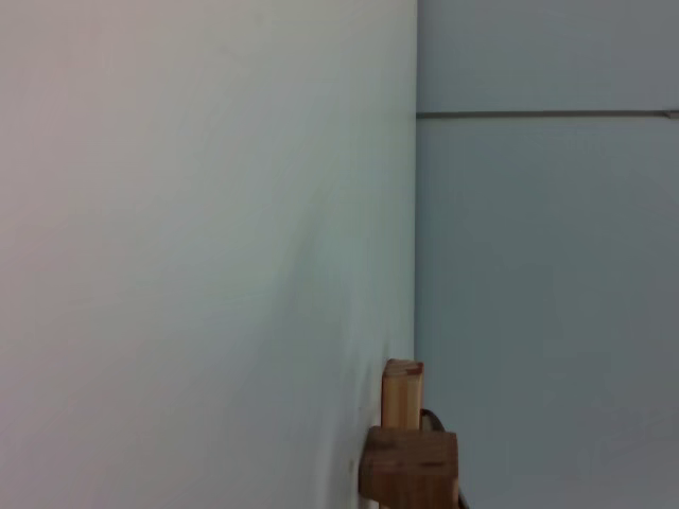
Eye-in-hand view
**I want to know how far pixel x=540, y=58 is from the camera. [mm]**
416

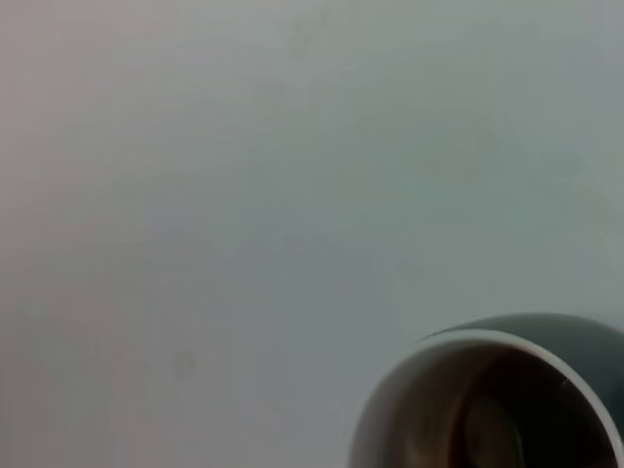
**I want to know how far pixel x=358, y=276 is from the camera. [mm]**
357

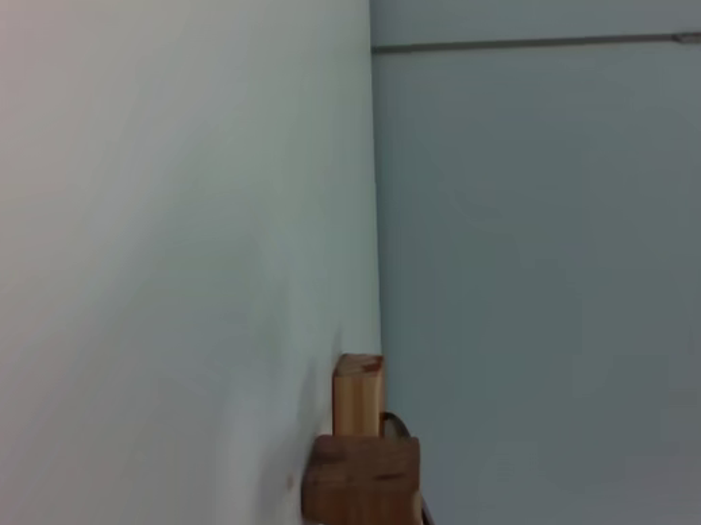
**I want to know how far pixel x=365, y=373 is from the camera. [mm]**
275

